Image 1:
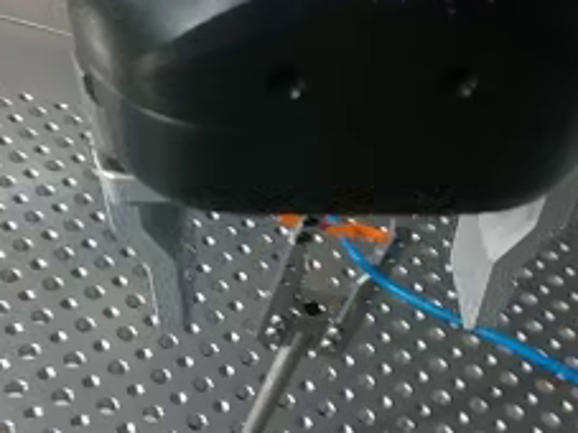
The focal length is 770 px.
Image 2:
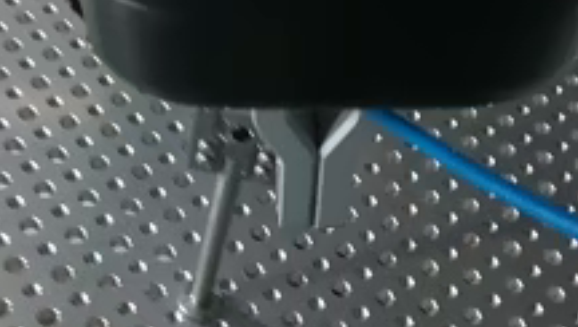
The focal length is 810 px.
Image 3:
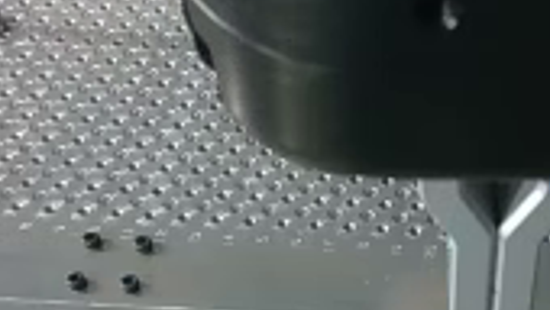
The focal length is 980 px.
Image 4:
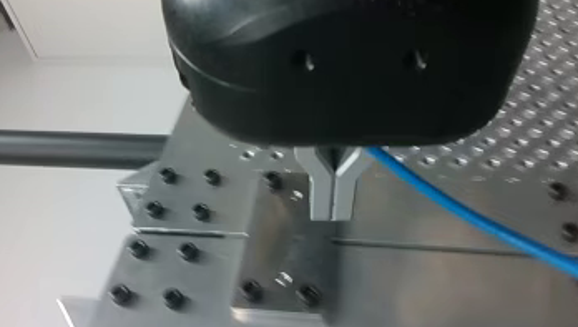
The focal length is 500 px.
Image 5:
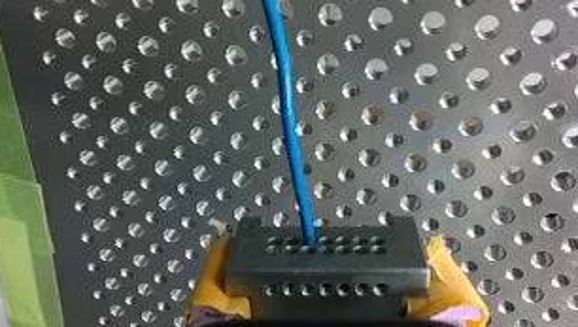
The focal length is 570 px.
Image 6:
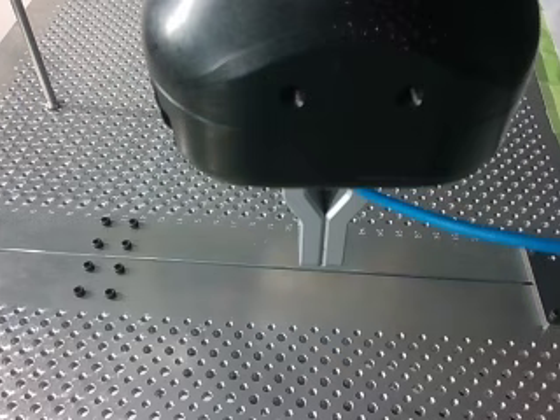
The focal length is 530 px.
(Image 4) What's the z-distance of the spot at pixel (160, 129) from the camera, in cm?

around 145.3 cm

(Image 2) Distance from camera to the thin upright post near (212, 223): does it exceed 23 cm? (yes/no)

yes

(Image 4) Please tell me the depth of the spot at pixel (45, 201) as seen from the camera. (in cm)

around 133.6 cm

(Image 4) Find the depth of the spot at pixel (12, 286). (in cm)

around 116.3 cm

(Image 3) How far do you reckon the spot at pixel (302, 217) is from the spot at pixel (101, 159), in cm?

around 13.8 cm

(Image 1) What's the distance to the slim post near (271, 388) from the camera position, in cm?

around 27.8 cm

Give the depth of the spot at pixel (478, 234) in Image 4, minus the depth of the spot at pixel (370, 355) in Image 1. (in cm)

-11.5 cm

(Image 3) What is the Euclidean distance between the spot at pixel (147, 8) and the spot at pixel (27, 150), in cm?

around 15.8 cm

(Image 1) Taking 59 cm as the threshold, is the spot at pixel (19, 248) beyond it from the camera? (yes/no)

no

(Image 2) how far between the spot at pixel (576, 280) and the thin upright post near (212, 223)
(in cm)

around 19.5 cm

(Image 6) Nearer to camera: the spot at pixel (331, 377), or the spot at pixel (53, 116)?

the spot at pixel (331, 377)

